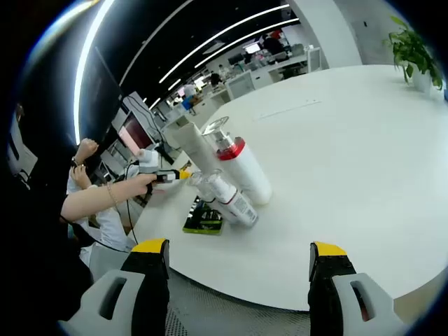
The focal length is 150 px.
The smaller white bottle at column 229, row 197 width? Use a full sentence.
From the image, the width of the smaller white bottle at column 229, row 197 is estimated at 3.1 cm.
